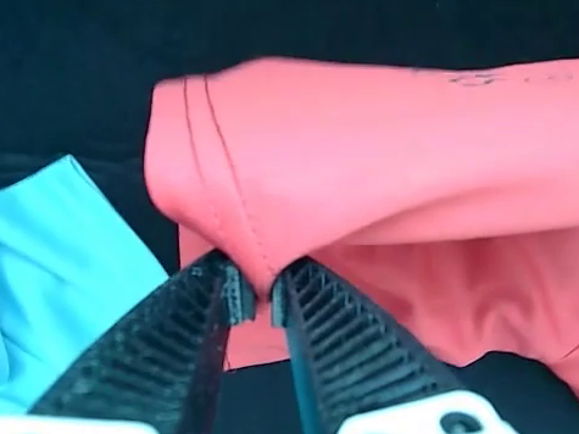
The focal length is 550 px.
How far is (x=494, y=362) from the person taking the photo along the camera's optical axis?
24.4cm

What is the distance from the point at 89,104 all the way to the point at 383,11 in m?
0.123

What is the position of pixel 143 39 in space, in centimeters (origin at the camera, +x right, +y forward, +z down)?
(-5.8, 21.8, -7.0)

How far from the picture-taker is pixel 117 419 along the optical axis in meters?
0.081

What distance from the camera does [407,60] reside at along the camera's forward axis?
0.216 m

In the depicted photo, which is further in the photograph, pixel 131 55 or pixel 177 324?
pixel 131 55

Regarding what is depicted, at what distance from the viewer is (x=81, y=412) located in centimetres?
8.2

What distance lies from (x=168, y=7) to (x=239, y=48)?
31mm

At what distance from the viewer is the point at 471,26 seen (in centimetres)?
21.2

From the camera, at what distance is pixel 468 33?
21.3 cm

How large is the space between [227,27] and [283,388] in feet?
0.530

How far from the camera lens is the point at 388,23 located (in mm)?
212

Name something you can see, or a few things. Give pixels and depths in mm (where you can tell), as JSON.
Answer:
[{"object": "cyan shirt", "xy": [15, 261], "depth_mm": 229}, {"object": "pinched red shirt", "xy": [417, 163]}]

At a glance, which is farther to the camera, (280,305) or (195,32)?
(195,32)

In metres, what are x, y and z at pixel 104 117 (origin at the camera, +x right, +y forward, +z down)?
(-0.076, 0.227, -0.041)

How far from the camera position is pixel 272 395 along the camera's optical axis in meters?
0.263
